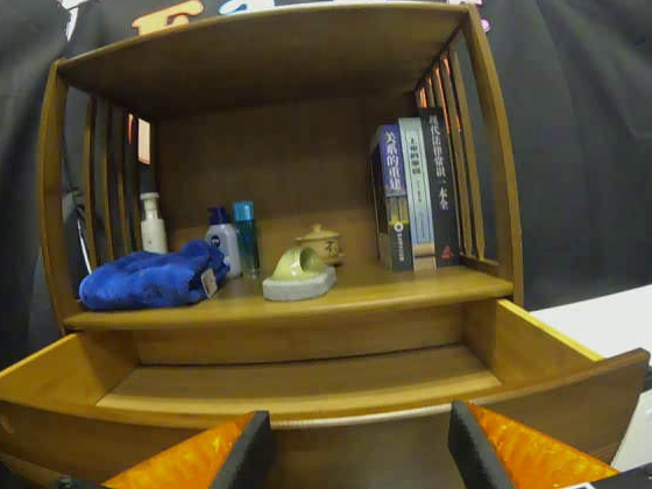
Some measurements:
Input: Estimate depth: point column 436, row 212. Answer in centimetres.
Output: About 56.6 centimetres
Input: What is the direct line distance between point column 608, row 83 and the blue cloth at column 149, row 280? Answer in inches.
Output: About 58.7 inches
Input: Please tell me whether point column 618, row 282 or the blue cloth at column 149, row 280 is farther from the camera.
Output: Point column 618, row 282
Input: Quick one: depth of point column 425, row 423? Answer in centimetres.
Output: About 14.9 centimetres
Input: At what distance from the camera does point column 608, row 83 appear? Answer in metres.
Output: About 0.952 metres
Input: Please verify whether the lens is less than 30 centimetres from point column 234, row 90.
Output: No
